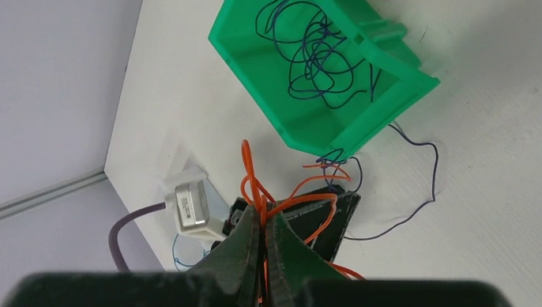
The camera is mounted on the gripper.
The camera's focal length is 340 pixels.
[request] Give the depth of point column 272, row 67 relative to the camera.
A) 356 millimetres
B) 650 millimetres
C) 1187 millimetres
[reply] A
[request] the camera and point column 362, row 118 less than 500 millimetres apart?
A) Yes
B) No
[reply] A
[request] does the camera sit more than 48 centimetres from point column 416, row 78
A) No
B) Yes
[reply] A
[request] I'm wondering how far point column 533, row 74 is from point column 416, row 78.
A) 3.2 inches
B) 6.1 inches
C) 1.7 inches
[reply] A
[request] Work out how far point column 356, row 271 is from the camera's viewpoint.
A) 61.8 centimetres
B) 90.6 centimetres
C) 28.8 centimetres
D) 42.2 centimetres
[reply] D
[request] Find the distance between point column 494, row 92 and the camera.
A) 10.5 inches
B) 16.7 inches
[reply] A
